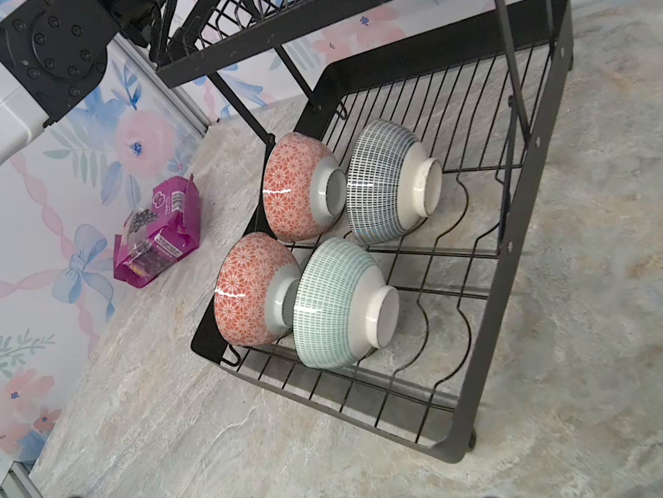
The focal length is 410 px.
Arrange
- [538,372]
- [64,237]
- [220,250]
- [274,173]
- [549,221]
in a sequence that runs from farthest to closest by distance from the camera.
[64,237] → [220,250] → [274,173] → [549,221] → [538,372]

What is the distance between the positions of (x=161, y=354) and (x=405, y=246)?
383 mm

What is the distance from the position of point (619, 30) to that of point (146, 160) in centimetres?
77.0

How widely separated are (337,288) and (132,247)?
0.460 m

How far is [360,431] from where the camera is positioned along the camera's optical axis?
36.2 cm

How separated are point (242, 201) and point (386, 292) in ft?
1.288

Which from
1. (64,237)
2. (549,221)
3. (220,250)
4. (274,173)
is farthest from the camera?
(64,237)

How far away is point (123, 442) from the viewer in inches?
20.11

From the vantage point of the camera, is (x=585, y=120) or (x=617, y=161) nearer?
(x=617, y=161)

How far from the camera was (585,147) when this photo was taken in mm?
412

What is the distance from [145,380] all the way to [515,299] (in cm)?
49.1

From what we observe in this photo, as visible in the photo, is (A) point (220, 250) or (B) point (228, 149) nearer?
(A) point (220, 250)

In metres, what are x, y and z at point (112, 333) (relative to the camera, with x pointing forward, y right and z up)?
(0.670, -0.391, -0.140)

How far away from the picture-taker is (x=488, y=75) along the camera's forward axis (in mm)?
507

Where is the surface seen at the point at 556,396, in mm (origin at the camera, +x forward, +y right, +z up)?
(310, 162, -102)

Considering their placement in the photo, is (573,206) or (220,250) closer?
(573,206)

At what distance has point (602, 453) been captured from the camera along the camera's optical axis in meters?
0.280

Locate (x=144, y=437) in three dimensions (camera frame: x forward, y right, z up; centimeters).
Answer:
(49.6, -25.0, -23.4)

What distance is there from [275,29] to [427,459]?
0.318m

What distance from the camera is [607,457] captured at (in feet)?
0.912

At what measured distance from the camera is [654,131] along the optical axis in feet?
1.274

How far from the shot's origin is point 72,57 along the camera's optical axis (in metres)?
0.268

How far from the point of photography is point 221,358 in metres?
0.461
